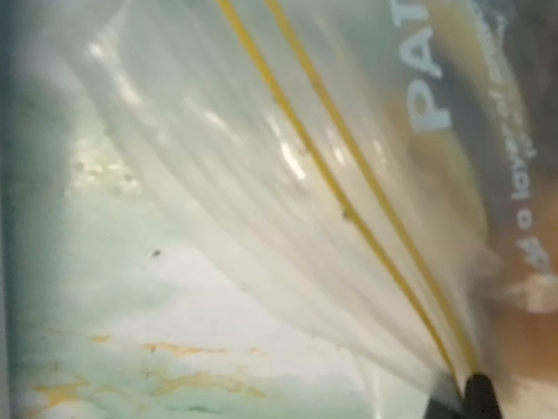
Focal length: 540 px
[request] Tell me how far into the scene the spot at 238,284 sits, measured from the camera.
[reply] 13.7 cm
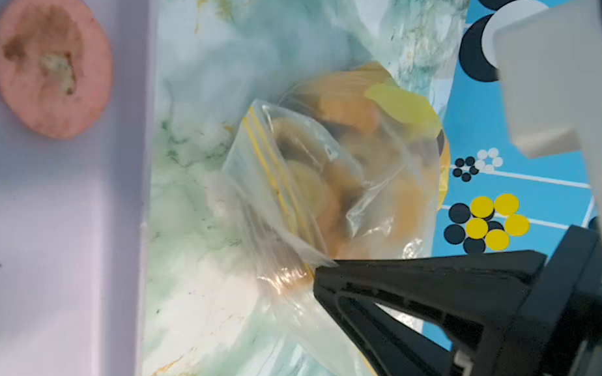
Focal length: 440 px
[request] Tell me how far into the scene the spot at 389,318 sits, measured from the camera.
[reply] 18.7 cm
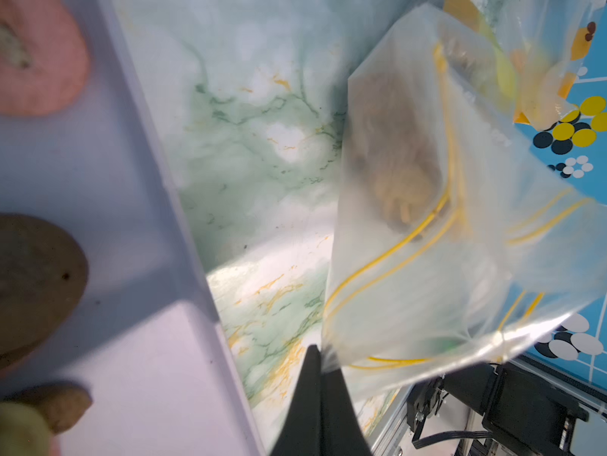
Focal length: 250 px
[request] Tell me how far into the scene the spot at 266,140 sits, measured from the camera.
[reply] 11.5 cm
